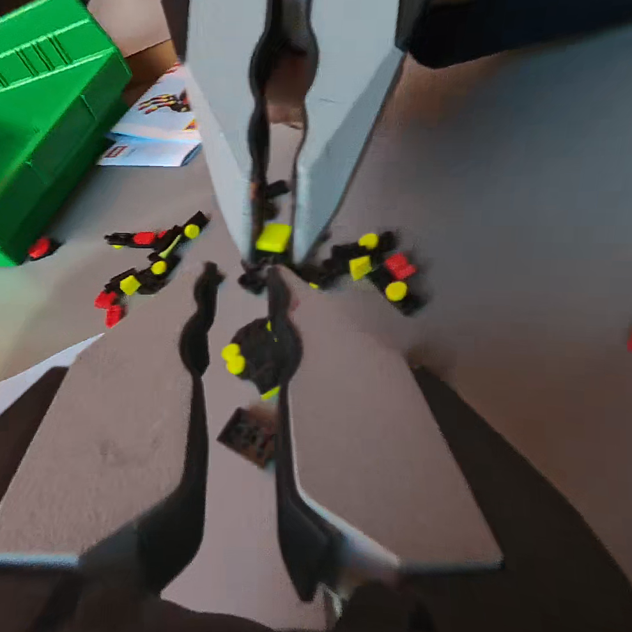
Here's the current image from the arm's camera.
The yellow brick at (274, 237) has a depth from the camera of 14.4 centimeters.
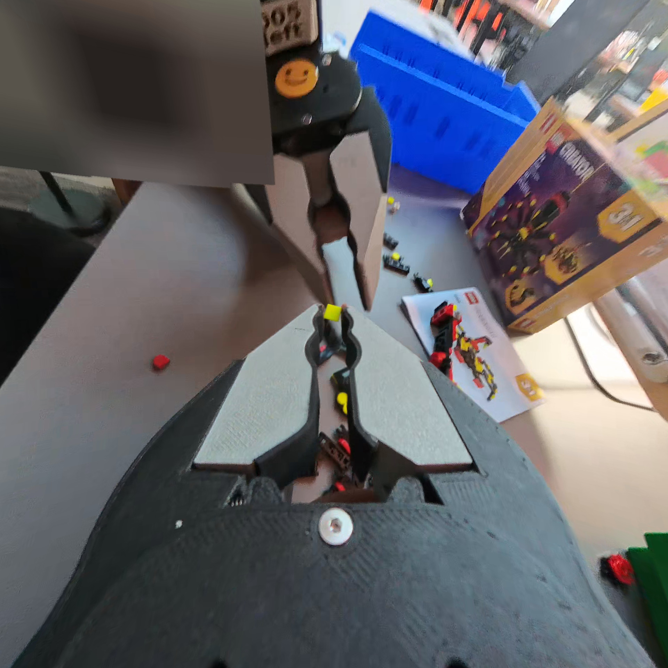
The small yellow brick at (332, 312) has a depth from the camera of 14.4 centimeters.
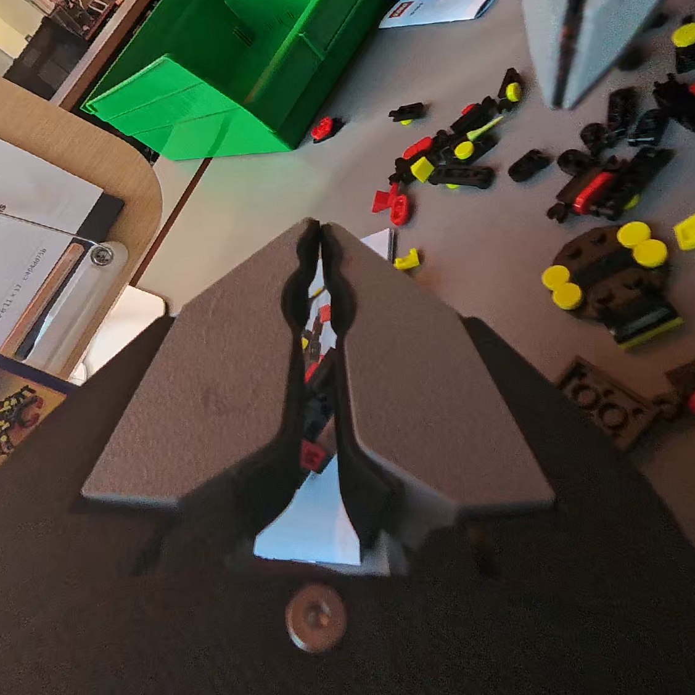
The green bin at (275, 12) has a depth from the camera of 47.7 centimeters.
